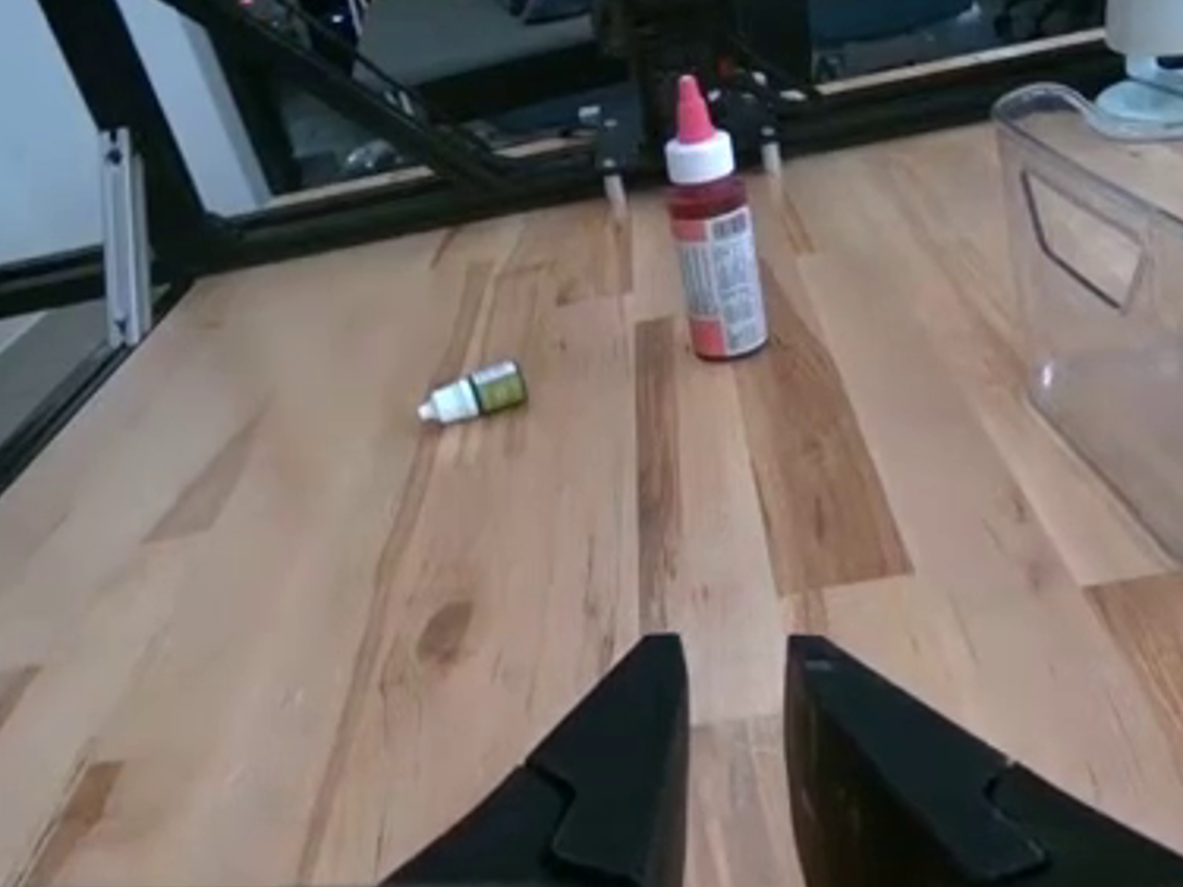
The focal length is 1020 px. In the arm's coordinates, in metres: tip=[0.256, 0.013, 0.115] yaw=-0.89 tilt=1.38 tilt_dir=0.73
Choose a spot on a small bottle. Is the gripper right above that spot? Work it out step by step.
Small bottle: at (709, 196)
Spot straight below the gripper: below the picture
Offset right in the picture ≈ 0.008 m
Offset up in the picture ≈ 0.347 m
Picture right, in the arm's axes = (cos(yaw), sin(yaw)) = (cos(-0.89), sin(-0.89)) = (0.629, -0.777)
Picture up, in the arm's axes = (-sin(yaw), cos(yaw)) = (0.777, 0.629)
Move = offset right × picture right + offset up × picture up = 0.008 × (0.629, -0.777) + 0.347 × (0.777, 0.629) = (0.275, 0.212) m
New position = tip + move = (0.256, 0.013) + (0.275, 0.212) = (0.531, 0.225) m
Length of the move = √(0.275² + 0.212²) = 0.347 m
Lined up (within 0.02 m)? 0.347 ≥ 0.02, so no
